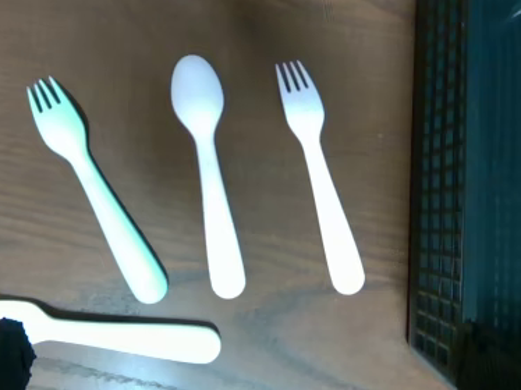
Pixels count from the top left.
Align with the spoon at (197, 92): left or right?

Should be left.

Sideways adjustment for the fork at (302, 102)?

My estimate is 0.045 meters to the right.

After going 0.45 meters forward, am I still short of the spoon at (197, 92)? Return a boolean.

False

